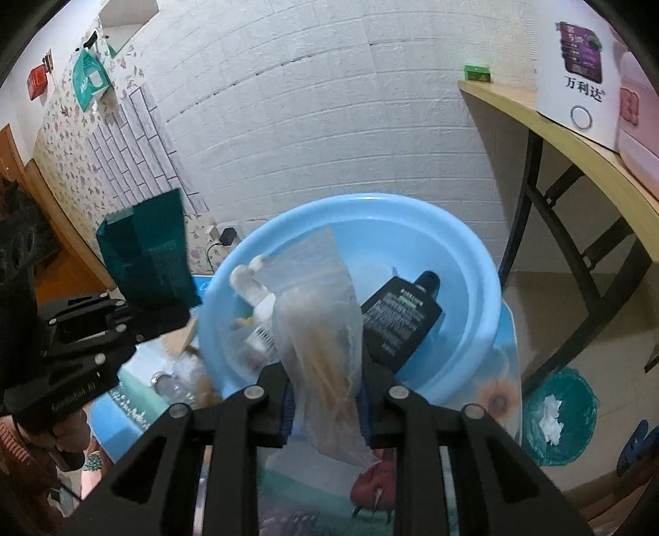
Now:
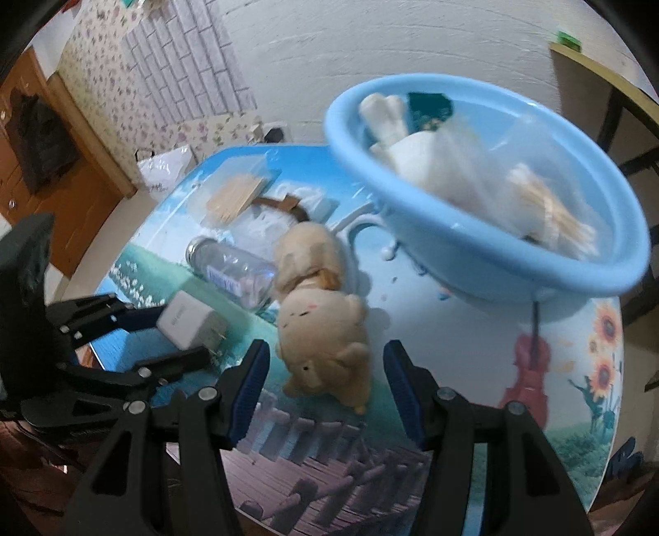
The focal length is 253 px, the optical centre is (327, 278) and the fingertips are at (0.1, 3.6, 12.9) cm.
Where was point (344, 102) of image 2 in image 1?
[222, 271]
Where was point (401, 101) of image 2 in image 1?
[264, 261]
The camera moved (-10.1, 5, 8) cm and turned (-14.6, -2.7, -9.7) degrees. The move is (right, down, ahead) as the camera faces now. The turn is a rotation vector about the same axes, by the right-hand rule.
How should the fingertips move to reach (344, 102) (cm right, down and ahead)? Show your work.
In image 1: (222, 271)
Lens distortion: too large to triangulate
Estimated depth ≈ 14.5 cm
Right of the camera ≈ 1.2 cm
Down from the camera ≈ -12.2 cm
Offset = (right, down, depth) − fingertips = (1.2, -12.2, 14.5) − (0.1, 3.6, 12.9) = (1.1, -15.8, 1.6) cm
Between the fingers? no
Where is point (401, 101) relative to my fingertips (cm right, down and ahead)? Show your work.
In image 1: (264, 261)
Lens distortion: too large to triangulate
Estimated depth ≈ 16.1 cm
Right of the camera ≈ 6.0 cm
Down from the camera ≈ -14.3 cm
Offset = (right, down, depth) − fingertips = (6.0, -14.3, 16.1) − (0.1, 3.6, 12.9) = (5.9, -17.9, 3.2) cm
Between the fingers? no
